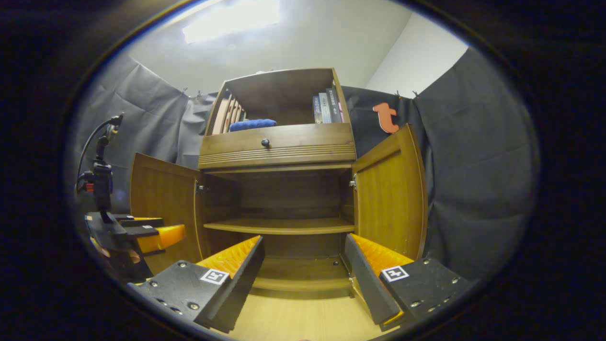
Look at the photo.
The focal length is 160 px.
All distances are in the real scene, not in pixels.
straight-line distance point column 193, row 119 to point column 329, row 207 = 115.9 centimeters
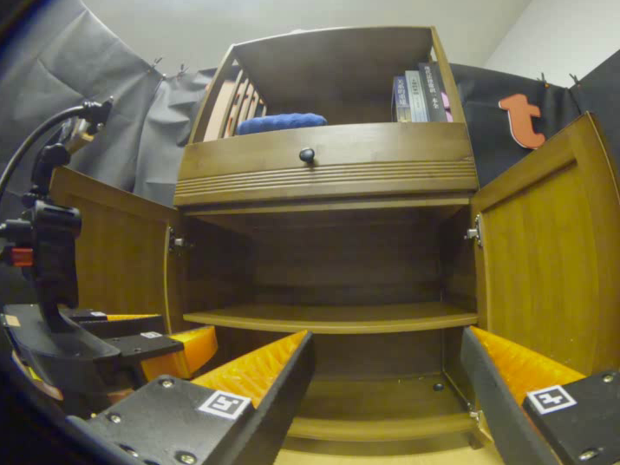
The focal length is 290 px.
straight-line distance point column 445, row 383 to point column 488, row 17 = 288.7 centimeters
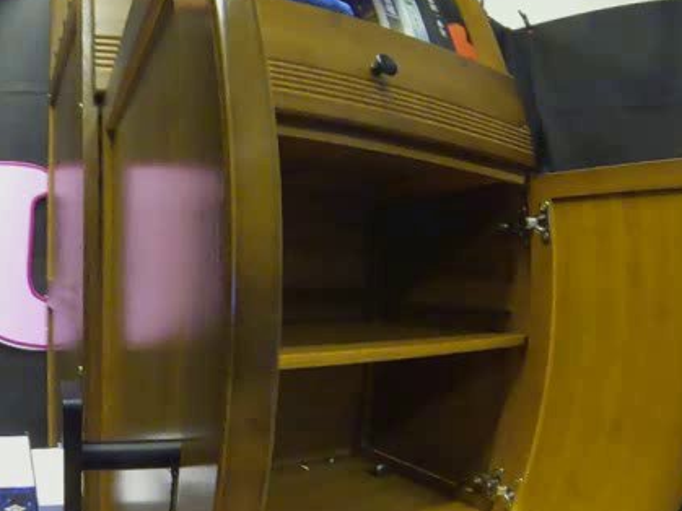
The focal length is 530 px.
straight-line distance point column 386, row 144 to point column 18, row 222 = 48.9 centimeters
